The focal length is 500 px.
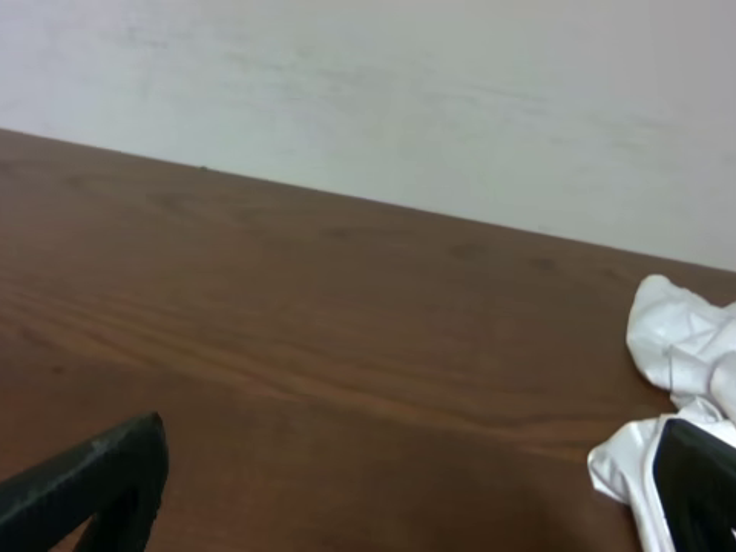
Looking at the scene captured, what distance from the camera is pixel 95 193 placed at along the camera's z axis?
1.815ft

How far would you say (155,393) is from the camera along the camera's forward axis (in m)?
0.323

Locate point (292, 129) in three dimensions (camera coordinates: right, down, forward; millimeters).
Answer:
(-88, -174, 599)

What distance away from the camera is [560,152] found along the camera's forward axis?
53.8 cm

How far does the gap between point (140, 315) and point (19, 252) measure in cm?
14.4

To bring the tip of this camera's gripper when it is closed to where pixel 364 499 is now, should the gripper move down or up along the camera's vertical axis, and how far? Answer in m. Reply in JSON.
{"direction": "down", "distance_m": 0.087}

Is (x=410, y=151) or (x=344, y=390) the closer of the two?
(x=344, y=390)

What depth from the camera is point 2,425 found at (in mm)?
293

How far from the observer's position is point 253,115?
60.3cm

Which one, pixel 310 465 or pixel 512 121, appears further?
pixel 512 121

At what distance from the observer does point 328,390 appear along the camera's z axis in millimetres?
339

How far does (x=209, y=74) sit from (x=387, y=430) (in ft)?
1.551

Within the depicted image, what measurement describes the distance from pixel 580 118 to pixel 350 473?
0.435 metres

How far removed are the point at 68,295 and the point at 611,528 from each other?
1.335 feet

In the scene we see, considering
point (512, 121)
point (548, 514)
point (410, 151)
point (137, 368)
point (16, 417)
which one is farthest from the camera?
point (410, 151)

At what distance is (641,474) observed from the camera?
275 mm

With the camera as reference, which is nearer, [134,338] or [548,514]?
[548,514]

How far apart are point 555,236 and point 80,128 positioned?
2.025 feet

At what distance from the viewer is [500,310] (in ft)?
1.455

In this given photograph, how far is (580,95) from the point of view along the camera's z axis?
1.657 ft

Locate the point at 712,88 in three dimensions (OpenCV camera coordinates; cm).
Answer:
(34.9, -19.1, 47.1)

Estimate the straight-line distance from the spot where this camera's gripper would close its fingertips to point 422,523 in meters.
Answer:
0.194

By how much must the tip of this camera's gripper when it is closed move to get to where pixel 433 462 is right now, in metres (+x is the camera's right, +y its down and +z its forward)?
(0.031, 0.077, 0.201)

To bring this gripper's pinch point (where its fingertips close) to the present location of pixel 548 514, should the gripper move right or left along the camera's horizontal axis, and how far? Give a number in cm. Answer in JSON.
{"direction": "right", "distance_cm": 9.3}

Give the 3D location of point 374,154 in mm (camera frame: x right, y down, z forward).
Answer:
(10, -144, 590)

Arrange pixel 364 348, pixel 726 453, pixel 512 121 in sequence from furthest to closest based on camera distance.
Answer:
1. pixel 512 121
2. pixel 364 348
3. pixel 726 453

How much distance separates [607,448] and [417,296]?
0.204 metres
